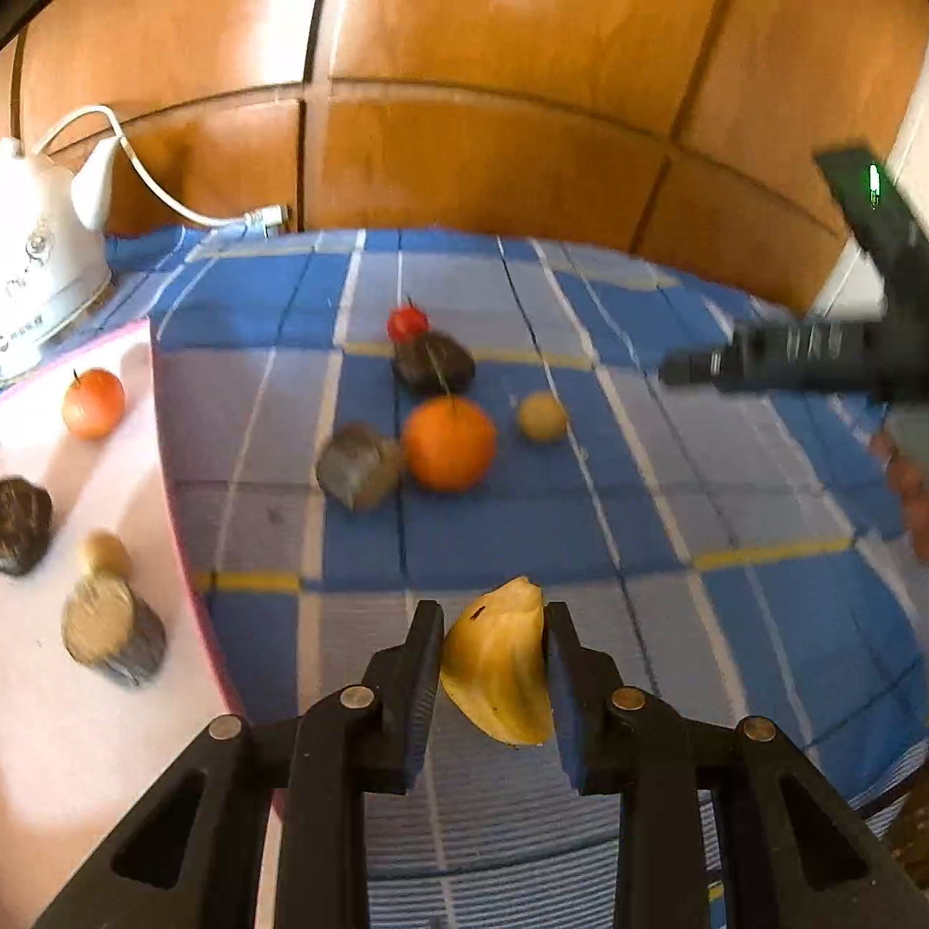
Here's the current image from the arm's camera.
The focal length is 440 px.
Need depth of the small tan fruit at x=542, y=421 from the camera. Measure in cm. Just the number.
22.0
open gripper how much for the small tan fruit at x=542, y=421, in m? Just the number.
0.026
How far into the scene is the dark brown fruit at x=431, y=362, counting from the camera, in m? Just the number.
0.224
